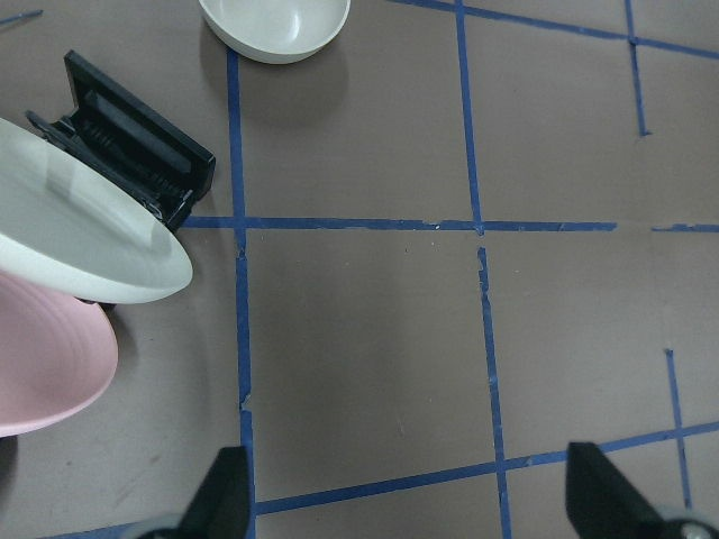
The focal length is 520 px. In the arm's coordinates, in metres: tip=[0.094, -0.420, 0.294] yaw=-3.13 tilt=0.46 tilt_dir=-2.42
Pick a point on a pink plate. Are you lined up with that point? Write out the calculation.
Pink plate: at (58, 345)
Where the gripper would land: (255, 403)
Error right in the picture ≈ -0.139 m
Error up in the picture ≈ 0.046 m
Picture right, in the arm's axes = (cos(yaw), sin(yaw)) = (cos(-3.13), sin(-3.13)) = (-1.000, -0.012)
Picture up, in the arm's axes = (-sin(yaw), cos(yaw)) = (0.012, -1.000)
Move = error right * picture right + error up * picture up = -0.139 * (-1.000, -0.012) + 0.046 * (0.012, -1.000) = (0.140, -0.044) m
Goal = tip + move = (0.094, -0.420) + (0.140, -0.044) = (0.234, -0.464) m
Length of the move = sqrt(0.140^2 + (-0.044)^2) = 0.147 m
Lined up (within 0.02 m)? 0.147 >= 0.02, so no
